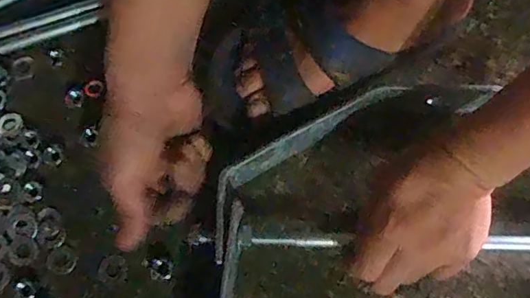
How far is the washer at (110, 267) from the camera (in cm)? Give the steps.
Endpoints: (97, 269), (127, 269)
Real size ≈ 2.6 cm
Size in pixels = 127 − 97 = 30 px
Focal length ≈ 500 px
Depth = focal length × real size / size in pixels = 500 × 2.6 / 30 = 43.3 cm
